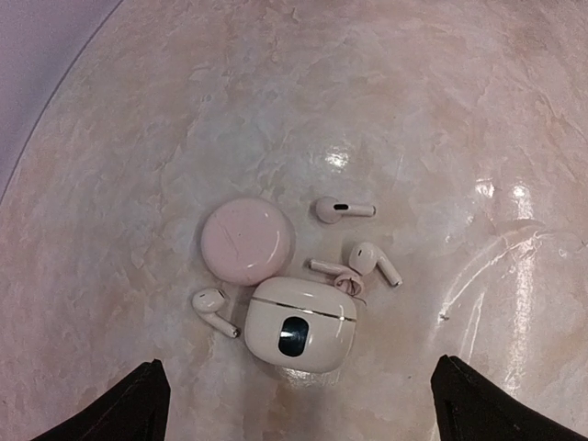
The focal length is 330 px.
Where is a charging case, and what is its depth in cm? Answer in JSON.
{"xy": [300, 323], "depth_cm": 14.5}
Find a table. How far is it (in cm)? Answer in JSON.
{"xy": [514, 197], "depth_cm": 17.2}
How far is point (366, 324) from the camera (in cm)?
16.3
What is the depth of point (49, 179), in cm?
23.5
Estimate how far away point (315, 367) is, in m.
0.141
